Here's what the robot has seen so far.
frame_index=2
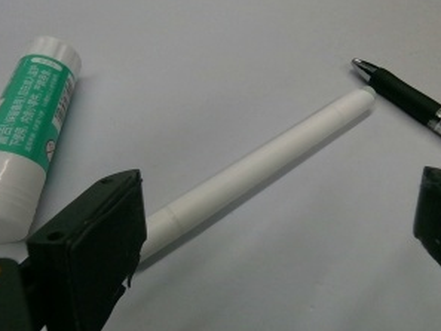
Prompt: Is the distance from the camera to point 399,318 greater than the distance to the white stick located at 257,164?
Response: no

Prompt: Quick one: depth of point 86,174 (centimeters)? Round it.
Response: 15

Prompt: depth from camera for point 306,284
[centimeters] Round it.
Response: 12

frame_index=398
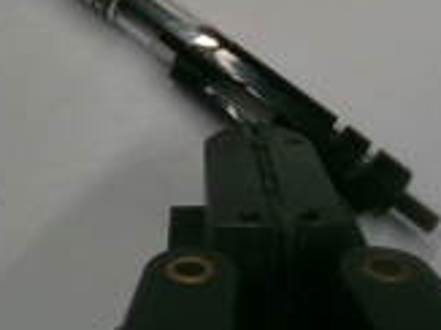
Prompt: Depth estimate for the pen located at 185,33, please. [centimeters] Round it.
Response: 12

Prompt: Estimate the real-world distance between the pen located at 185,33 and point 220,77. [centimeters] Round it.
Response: 1

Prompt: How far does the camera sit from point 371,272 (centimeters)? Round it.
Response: 7

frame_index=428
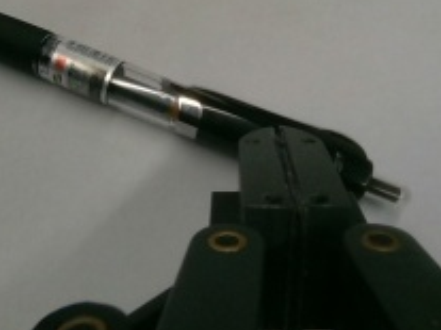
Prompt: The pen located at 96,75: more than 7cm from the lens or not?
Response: yes

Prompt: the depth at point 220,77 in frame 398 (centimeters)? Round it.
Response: 12

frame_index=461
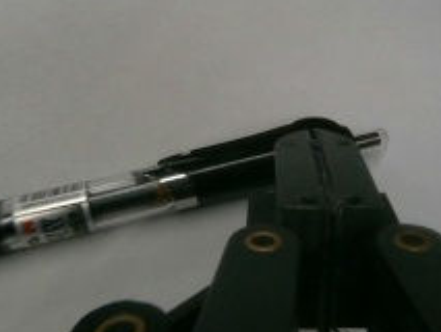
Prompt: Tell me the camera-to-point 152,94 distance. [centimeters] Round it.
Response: 13

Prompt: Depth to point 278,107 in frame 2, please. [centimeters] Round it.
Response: 17

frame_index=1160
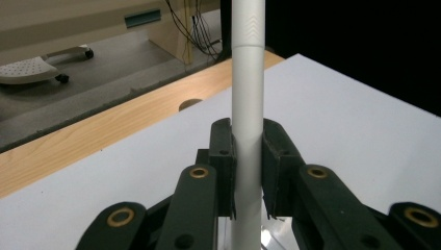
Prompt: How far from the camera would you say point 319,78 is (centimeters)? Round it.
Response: 40

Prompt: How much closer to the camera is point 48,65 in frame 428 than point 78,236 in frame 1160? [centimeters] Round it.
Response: 9

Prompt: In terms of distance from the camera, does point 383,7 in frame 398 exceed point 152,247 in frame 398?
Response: yes

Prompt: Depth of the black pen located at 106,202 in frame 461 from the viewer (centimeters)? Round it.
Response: 11

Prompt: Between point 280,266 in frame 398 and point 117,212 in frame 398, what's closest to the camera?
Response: point 280,266 in frame 398

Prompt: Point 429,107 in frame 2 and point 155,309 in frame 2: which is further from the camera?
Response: point 429,107 in frame 2

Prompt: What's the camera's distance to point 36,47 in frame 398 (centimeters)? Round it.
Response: 12

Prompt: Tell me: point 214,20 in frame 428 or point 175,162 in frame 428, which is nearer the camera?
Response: point 175,162 in frame 428

